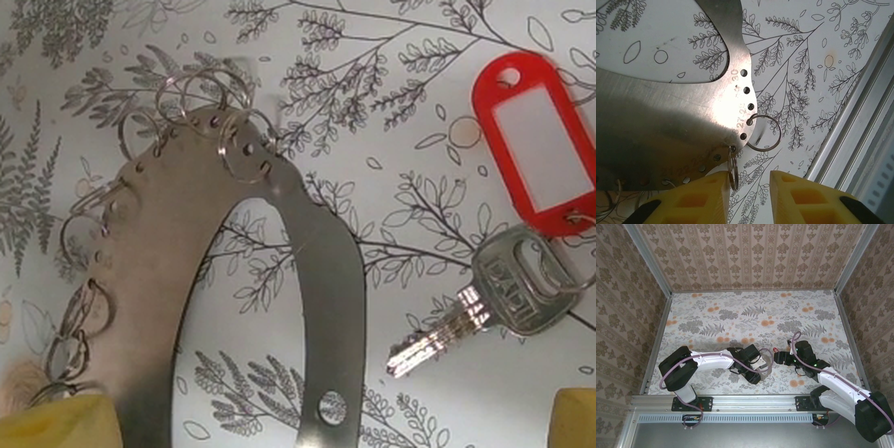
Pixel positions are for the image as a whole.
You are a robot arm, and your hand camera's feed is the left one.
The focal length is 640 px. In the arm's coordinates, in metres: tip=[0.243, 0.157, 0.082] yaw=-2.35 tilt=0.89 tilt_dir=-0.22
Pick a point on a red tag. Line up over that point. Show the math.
Red tag: pixel (543, 139)
Spot straight below the gripper: (496, 396)
Gap right in the image ~ 0.019 m
Gap up in the image ~ 0.059 m
Image right, in the arm's axes = (cos(yaw), sin(yaw)) = (cos(-2.35), sin(-2.35)) = (-0.703, -0.711)
Image up, in the arm's axes = (-sin(yaw), cos(yaw)) = (0.711, -0.703)
Move = gap right * image right + gap up * image up = 0.019 * (-0.703, -0.711) + 0.059 * (0.711, -0.703) = (0.029, -0.055) m
Goal = tip + move = (0.243, 0.157) + (0.029, -0.055) = (0.272, 0.102) m
Length of the move = sqrt(0.029**2 + (-0.055)**2) = 0.062 m
Lined up before moving (within 0.02 m)? 0.062 >= 0.02, so no
